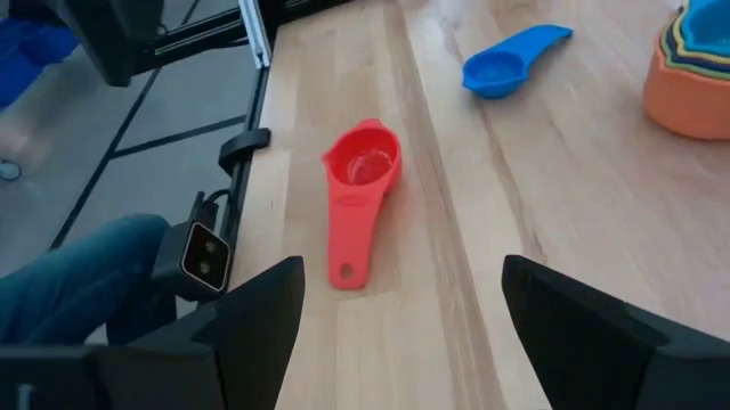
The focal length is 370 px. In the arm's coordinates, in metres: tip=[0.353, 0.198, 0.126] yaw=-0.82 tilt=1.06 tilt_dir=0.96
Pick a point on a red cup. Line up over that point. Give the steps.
Red cup: pixel (363, 163)
Spot straight below the gripper: (463, 374)
Offset right in the image ≈ -0.055 m
Offset up in the image ≈ 0.164 m
Image right, in the arm's axes = (cos(yaw), sin(yaw)) = (cos(-0.82), sin(-0.82)) = (0.682, -0.731)
Image up, in the arm's axes = (-sin(yaw), cos(yaw)) = (0.731, 0.682)
Move = offset right * image right + offset up * image up = -0.055 * (0.682, -0.731) + 0.164 * (0.731, 0.682) = (0.082, 0.152) m
New position = tip + move = (0.353, 0.198) + (0.082, 0.152) = (0.435, 0.350) m
Length of the move = sqrt(0.082^2 + 0.152^2) = 0.173 m
Lined up to begin with (within 0.02 m)? 0.173 >= 0.02, so no
